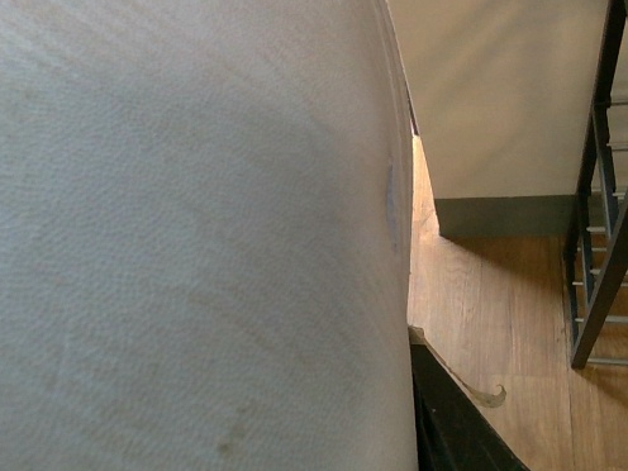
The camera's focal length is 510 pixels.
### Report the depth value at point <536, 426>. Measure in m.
Looks like 0.616 metres.

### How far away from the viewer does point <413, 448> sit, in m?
That's 0.069 metres.

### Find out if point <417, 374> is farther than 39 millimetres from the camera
Yes

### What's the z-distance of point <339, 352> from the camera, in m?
0.065 metres.

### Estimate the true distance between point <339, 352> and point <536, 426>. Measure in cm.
About 65.5 centimetres.

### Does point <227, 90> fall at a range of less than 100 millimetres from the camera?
Yes

